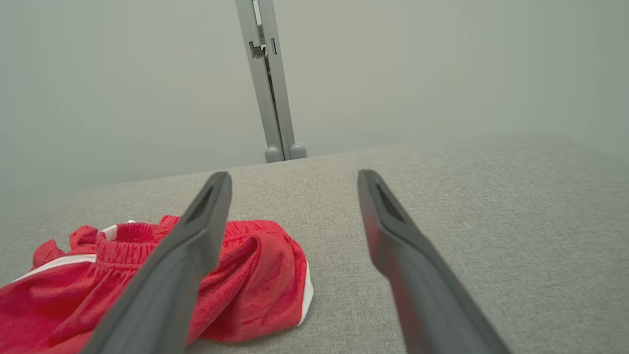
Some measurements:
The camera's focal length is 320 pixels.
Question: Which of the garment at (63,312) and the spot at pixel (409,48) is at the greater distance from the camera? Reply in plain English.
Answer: The spot at pixel (409,48) is farther.

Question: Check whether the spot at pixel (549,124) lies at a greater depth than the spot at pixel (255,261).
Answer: Yes.

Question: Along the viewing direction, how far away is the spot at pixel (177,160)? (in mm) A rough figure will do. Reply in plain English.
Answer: Close to 817 millimeters.

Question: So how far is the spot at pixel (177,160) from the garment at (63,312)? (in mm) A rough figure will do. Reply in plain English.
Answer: About 643 millimeters.

